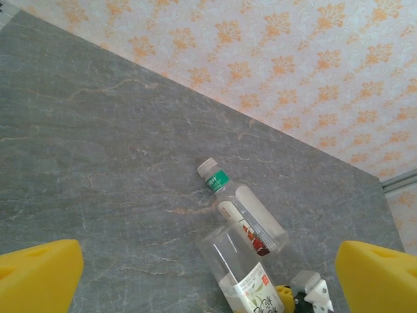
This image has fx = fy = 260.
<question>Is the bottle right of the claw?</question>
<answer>Yes</answer>
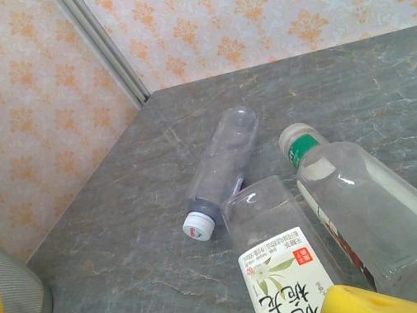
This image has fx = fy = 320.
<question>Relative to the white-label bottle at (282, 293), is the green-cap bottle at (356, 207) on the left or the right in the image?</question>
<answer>right</answer>
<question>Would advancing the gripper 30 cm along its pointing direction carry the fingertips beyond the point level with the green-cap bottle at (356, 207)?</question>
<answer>Yes</answer>
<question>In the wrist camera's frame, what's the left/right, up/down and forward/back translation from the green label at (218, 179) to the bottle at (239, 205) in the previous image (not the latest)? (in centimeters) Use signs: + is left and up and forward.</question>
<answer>-3.4, -4.4, -2.2</answer>
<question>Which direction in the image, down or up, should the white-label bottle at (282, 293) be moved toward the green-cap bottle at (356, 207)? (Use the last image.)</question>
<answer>up</answer>
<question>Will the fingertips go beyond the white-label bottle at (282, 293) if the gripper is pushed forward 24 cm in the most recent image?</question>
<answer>Yes</answer>
